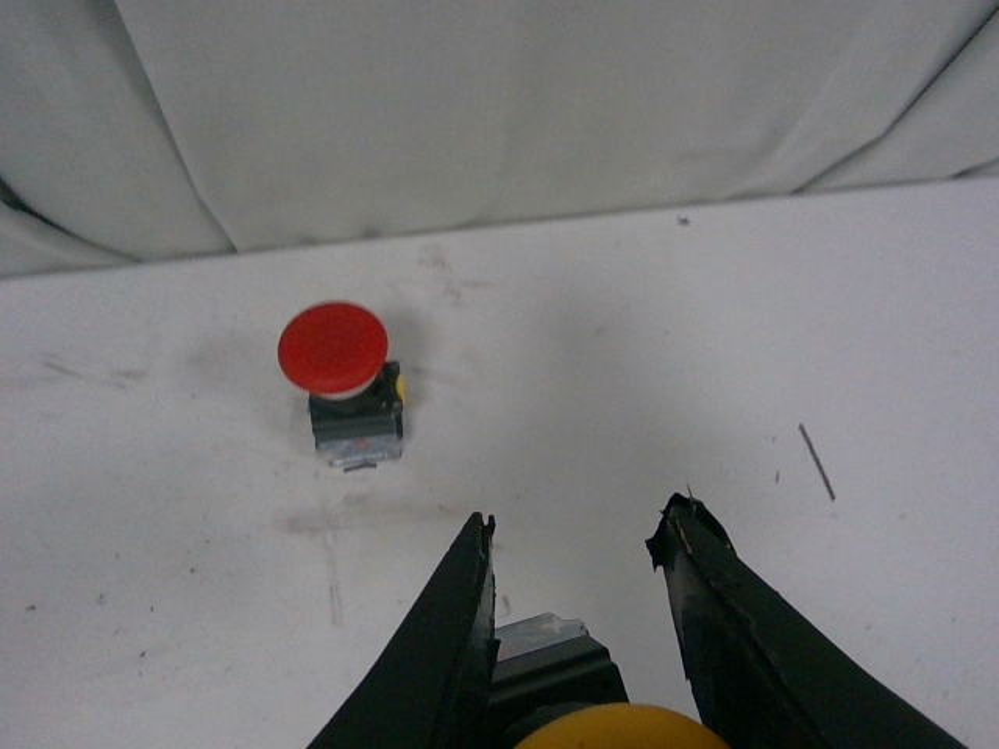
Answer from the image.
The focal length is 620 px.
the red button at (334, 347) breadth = 1.5 inches.
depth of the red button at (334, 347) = 8.7 inches.
